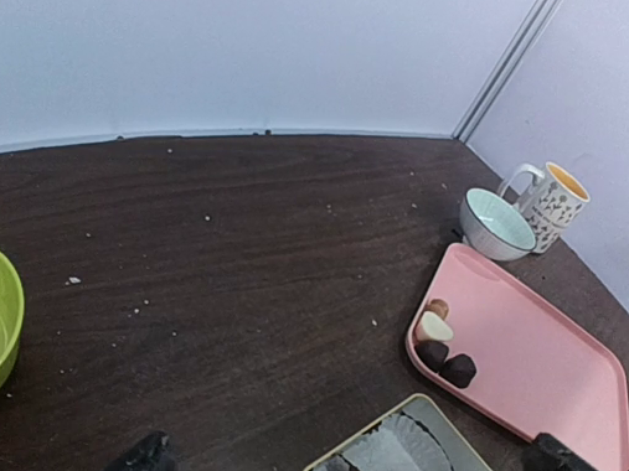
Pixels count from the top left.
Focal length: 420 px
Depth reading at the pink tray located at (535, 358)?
40.1 cm
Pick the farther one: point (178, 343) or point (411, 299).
Point (411, 299)
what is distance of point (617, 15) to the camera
56.0 cm
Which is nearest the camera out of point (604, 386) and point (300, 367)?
Point (300, 367)
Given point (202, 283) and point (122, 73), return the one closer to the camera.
Point (202, 283)
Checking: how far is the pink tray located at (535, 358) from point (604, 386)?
12.7 cm
